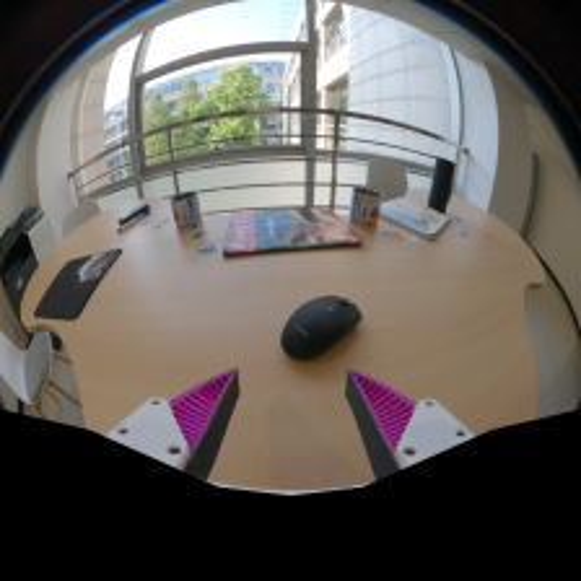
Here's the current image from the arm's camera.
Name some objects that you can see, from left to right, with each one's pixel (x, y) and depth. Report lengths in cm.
colorful magazine: [250, 232], 47.6 cm
black computer mouse: [320, 322], 24.6 cm
white chair: [385, 175], 128.3 cm
white booklet: [416, 216], 57.6 cm
black cylindrical speaker: [439, 198], 63.7 cm

